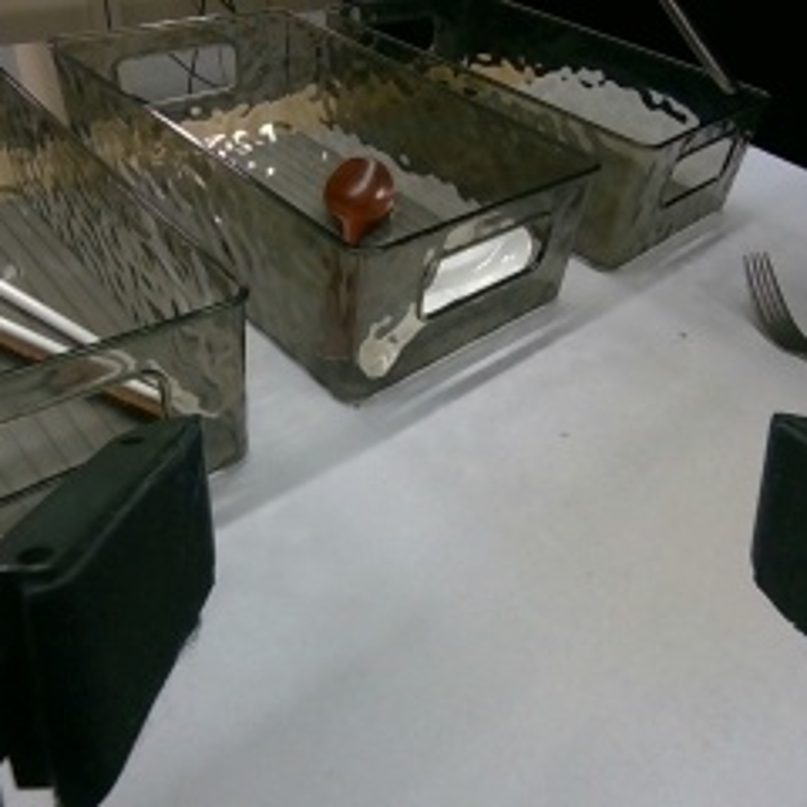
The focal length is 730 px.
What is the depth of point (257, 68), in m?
0.478
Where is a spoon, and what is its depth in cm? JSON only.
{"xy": [361, 193], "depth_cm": 40.3}
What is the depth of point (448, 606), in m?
0.248
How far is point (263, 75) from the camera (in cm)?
48.3
